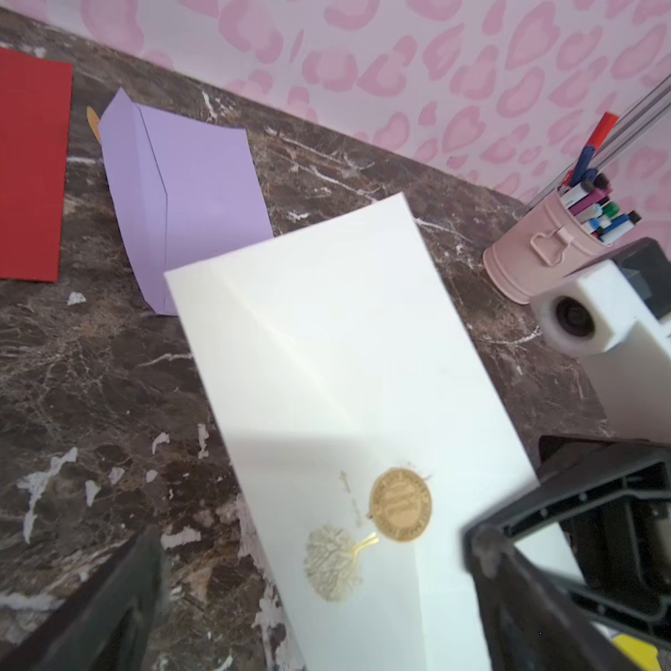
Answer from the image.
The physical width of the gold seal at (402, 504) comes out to 2.4 cm.
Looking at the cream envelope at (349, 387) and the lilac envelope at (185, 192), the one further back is the lilac envelope.
